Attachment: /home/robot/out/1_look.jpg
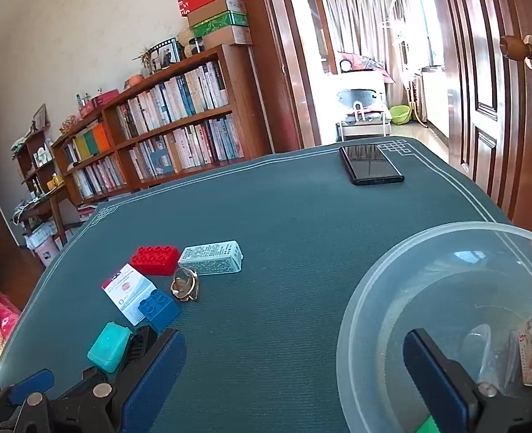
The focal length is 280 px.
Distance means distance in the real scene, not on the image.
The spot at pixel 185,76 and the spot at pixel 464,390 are 133.2cm apart.
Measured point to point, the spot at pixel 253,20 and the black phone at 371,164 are 102.6cm apart.
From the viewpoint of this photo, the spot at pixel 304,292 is 23.3cm away.
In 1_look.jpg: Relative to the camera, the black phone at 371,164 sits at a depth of 40.8cm.
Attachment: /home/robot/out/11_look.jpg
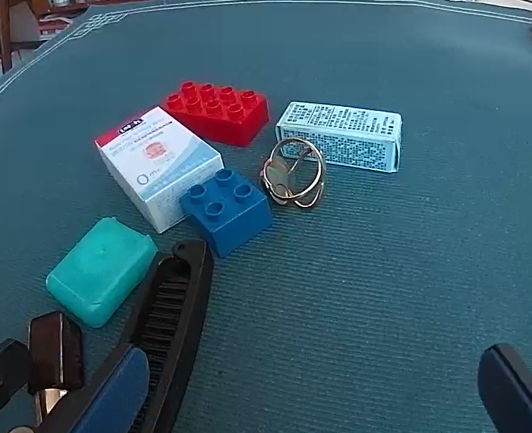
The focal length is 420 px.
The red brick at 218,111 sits 24.8cm from the camera.
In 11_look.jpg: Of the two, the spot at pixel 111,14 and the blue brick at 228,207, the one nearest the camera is the blue brick at 228,207.
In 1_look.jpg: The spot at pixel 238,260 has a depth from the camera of 28.4cm.
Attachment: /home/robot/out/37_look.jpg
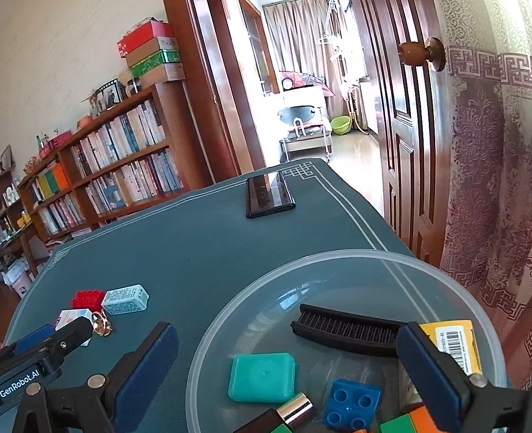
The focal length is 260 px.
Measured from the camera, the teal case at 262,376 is 16.6cm away.
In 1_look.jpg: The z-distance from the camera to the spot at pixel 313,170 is 45.9cm.
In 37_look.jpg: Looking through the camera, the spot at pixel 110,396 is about 5.4cm away.
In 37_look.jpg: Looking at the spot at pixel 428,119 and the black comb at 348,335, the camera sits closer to the black comb at 348,335.
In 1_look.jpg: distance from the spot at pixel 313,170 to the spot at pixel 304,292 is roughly 27.2cm
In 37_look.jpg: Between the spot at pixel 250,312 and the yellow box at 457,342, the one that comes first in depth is the yellow box at 457,342.
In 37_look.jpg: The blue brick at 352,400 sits 12.4cm from the camera.
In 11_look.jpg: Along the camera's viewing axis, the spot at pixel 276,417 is 13.9cm out.
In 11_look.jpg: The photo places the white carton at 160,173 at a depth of 20.4cm.
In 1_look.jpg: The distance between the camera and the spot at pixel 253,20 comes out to 100.6cm.
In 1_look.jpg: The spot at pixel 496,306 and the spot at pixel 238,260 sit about 24.7cm from each other.
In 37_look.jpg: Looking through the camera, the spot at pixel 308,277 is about 22.8cm away.
